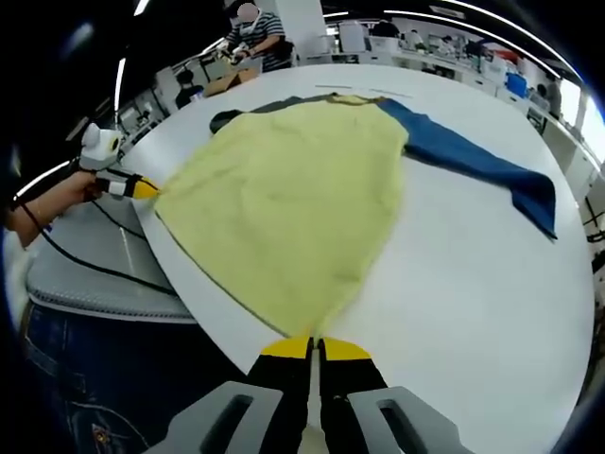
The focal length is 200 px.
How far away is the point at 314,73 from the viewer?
0.607 m

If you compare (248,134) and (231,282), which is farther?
(248,134)

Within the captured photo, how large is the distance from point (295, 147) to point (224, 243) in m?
0.159

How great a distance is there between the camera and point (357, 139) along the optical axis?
0.233m

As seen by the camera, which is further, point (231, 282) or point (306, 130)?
point (306, 130)

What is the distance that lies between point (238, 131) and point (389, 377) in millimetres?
403

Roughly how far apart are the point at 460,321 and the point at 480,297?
0.028m

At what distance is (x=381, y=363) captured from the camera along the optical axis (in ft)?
0.355

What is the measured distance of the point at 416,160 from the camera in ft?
0.667

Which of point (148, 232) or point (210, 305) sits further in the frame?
point (148, 232)

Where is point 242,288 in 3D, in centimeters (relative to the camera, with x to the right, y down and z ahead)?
(-5.7, 3.7, 15.4)

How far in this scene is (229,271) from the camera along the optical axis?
0.165m

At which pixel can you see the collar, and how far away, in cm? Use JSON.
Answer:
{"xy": [352, 98], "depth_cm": 32.6}

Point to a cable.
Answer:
(94,267)

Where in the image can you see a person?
[253, 38]

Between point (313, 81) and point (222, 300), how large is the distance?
0.678 m

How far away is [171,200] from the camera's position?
0.254 m

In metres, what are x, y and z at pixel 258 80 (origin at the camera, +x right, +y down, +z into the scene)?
(-0.280, -0.845, 0.756)

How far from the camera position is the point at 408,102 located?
310 mm

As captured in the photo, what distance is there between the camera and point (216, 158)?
28.5cm
